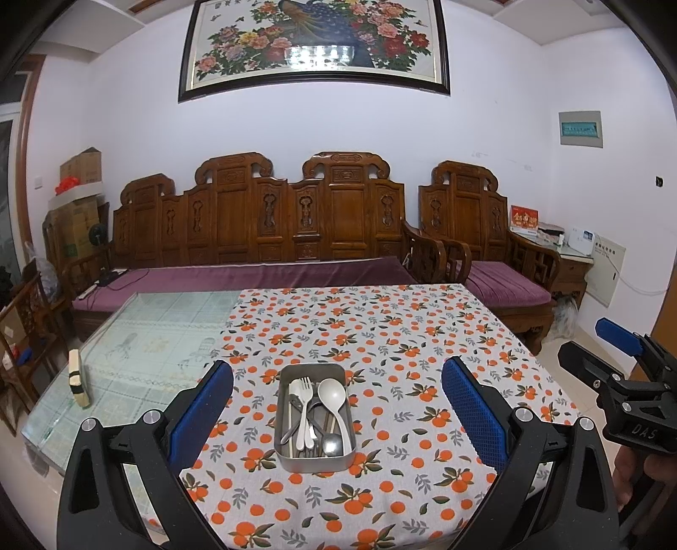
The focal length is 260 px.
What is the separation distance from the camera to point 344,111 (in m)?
1.329

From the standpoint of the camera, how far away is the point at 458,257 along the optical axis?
1106mm

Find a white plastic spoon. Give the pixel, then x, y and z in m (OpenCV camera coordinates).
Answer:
(334, 398), at (-0.007, 0.203, 0.450)

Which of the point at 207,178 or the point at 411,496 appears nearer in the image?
the point at 411,496

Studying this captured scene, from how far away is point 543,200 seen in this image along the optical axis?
1498 mm

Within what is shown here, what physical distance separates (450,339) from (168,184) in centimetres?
183.4

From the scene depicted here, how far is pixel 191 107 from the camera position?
1.218 meters

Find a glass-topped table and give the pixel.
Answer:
(140, 351)

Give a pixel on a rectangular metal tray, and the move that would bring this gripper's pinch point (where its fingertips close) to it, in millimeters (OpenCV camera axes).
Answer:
(287, 458), offset (-71, 207, 176)

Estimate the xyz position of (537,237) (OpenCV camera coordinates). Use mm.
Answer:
(1492, -380, 1505)

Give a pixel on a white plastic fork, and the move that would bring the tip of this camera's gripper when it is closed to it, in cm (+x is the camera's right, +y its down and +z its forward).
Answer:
(305, 398), offset (-6.2, 17.4, 32.9)

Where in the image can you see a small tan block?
(78,378)

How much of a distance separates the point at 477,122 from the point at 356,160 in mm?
942

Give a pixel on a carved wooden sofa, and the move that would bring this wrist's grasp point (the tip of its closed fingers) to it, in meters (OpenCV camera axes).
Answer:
(262, 228), offset (-0.451, -0.391, 1.364)

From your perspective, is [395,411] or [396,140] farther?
[396,140]

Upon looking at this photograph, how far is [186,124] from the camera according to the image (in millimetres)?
1263

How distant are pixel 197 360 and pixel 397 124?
1618mm

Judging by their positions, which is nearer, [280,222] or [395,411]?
[395,411]

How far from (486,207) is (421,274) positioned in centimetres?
84.7

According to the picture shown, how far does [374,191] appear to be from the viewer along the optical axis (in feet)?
4.889

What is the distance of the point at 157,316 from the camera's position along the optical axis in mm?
731

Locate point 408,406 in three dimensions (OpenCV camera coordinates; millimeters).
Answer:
(137, 230, 455)

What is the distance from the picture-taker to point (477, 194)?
4.935ft
